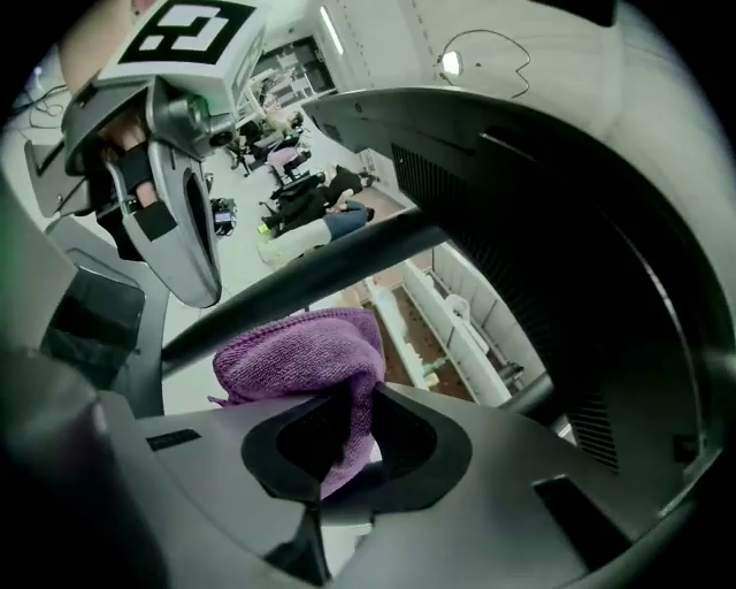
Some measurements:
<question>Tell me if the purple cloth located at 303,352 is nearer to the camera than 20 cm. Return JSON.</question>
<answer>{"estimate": true}</answer>
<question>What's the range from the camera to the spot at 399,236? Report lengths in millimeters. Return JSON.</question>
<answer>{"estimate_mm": 159}</answer>
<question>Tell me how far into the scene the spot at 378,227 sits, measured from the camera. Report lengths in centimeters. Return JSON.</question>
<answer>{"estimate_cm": 16.3}</answer>
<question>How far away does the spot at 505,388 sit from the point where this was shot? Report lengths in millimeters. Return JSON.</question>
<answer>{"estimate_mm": 774}</answer>
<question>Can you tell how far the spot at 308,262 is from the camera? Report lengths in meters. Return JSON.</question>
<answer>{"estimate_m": 0.163}</answer>
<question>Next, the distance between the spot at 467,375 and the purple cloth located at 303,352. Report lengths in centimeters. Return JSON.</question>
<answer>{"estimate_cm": 168.1}</answer>
